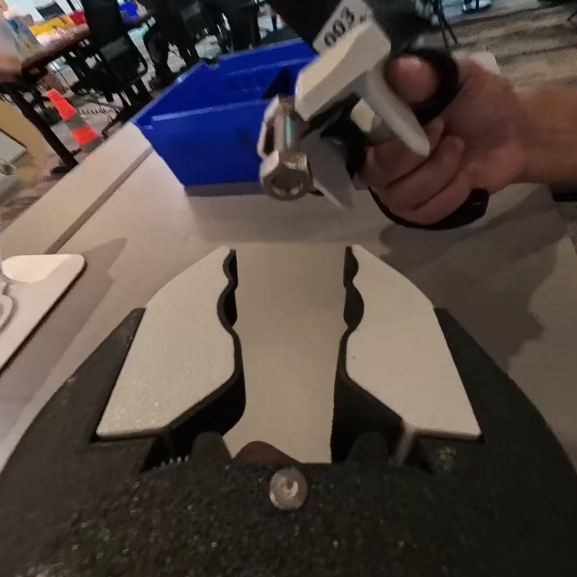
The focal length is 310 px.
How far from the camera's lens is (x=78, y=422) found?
6.5cm

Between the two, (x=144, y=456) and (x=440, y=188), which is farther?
(x=440, y=188)

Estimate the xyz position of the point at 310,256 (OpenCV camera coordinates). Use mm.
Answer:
(22, -33, 307)

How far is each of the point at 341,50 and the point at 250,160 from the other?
0.963 feet

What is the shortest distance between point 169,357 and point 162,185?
47.1 cm

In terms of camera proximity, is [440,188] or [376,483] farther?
[440,188]

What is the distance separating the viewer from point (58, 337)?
1.069 ft

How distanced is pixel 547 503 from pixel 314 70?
0.136 metres

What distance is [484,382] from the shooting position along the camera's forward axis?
0.232 ft

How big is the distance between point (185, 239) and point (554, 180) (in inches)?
14.30

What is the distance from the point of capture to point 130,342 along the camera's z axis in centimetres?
8.2

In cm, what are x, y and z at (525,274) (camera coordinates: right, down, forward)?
(18.3, -1.2, 23.8)

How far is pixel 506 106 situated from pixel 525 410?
201 mm

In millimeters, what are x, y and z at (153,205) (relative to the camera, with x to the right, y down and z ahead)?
(-195, -121, 448)

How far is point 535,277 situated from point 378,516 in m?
0.258

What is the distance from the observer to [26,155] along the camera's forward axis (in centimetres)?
31.9

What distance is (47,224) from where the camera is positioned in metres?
0.494

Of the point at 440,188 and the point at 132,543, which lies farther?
the point at 440,188

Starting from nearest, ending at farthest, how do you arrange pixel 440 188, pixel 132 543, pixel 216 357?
pixel 132 543
pixel 216 357
pixel 440 188

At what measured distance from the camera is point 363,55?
0.114m

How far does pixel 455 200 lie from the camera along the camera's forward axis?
18.3 cm

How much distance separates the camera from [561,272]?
23.1 cm

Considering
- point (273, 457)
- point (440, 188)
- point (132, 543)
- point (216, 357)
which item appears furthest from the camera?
point (273, 457)
